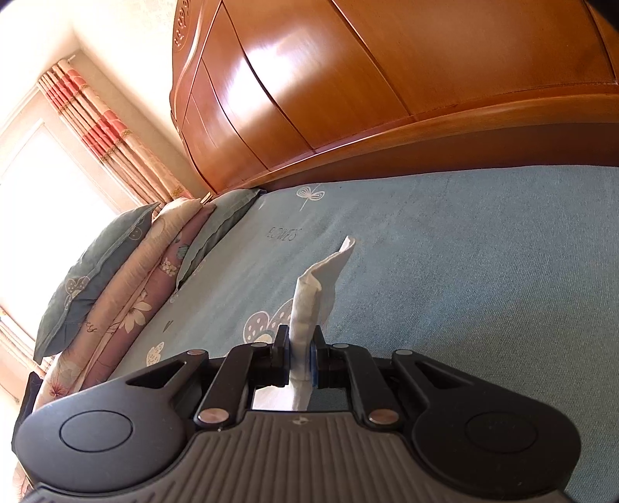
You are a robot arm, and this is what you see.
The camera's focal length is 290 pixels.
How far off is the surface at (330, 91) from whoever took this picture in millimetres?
Approximately 366 millimeters
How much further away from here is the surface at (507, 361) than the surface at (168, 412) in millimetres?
Approximately 71 millimeters
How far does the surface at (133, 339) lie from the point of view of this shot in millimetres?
Approximately 832 millimeters
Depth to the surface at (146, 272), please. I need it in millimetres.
Approximately 862 millimeters
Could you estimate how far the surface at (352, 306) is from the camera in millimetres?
Approximately 258 millimeters
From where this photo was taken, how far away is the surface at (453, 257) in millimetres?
Approximately 209 millimeters
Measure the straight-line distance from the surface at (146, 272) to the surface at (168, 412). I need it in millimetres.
Approximately 941 millimeters
